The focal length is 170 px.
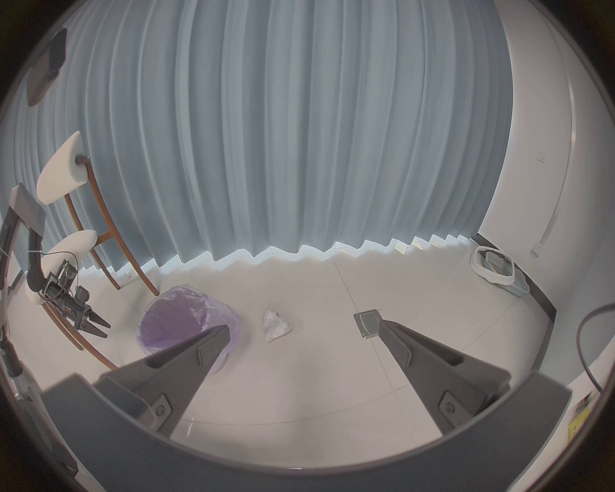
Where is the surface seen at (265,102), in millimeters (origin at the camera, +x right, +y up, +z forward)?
(-171, 591, 533)

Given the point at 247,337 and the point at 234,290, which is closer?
the point at 247,337

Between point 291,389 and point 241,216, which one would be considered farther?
point 241,216

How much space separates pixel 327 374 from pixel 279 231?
689mm

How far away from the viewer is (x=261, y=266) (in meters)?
0.875

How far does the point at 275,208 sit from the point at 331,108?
1.718 ft

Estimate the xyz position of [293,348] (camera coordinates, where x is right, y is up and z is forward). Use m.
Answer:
(-0.046, -0.361, 0.533)

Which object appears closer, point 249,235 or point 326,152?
point 326,152

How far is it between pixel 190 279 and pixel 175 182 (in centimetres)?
49.3

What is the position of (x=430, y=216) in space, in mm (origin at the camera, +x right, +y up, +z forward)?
(844, 212, 958)

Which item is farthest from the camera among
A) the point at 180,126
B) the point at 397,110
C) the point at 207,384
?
the point at 397,110

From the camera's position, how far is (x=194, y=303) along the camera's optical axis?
40.0 centimetres

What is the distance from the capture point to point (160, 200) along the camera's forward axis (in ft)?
1.926

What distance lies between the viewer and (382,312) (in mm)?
661

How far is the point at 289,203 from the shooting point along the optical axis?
29.70 inches

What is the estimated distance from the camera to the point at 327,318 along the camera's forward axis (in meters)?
0.642

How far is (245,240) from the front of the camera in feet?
2.871

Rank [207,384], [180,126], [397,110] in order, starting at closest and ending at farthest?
[207,384] < [180,126] < [397,110]

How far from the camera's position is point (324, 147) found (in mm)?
656

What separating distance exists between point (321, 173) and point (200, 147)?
21.17 inches

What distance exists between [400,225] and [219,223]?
41.22 inches

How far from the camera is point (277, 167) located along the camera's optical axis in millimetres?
684

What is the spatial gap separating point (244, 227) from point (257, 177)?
261 millimetres
